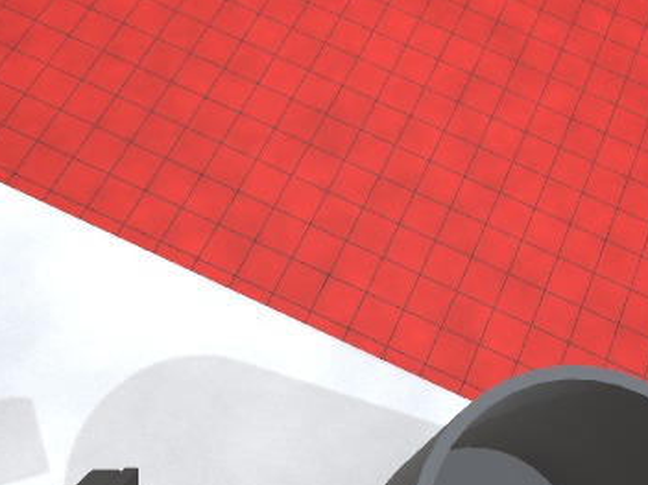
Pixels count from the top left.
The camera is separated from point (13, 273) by thirty centimetres.
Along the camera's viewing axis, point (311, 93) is one hundred twenty centimetres out.
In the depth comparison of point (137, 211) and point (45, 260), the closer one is point (45, 260).
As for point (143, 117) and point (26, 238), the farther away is point (143, 117).
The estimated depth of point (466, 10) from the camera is one hundred twenty-seven centimetres.
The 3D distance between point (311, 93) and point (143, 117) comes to twenty-four centimetres.
